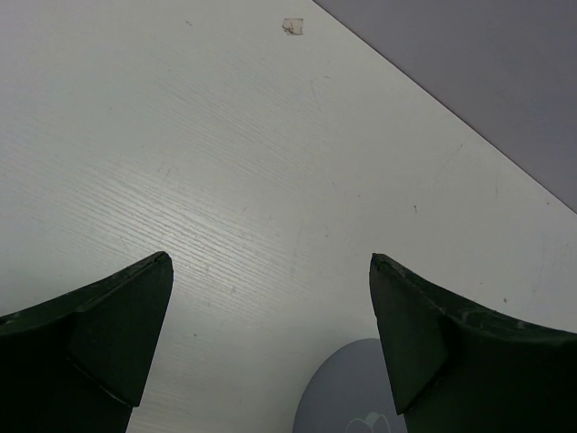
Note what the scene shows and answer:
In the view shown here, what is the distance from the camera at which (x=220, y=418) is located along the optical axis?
1.026 ft

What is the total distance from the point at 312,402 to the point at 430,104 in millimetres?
409

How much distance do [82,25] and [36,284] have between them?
224mm

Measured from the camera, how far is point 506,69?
0.429 meters

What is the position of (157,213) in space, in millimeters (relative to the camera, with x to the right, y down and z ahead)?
(-117, -3, 315)

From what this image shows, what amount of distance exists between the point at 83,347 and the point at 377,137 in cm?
41.7

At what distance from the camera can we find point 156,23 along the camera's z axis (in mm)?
341

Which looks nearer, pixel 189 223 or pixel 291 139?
pixel 189 223

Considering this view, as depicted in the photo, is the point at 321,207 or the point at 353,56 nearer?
the point at 321,207

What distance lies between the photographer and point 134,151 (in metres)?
0.315

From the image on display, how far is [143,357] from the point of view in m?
0.119

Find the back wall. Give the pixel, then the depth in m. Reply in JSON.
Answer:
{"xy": [471, 64], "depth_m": 0.438}

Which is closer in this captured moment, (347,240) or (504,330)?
(504,330)

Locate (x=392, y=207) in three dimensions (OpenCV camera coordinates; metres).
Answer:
(0.127, -0.010, 0.440)

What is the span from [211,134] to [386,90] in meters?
0.247

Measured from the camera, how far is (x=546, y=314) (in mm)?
552

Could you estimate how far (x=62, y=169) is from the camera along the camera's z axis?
0.941 ft

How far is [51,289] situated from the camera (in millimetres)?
271
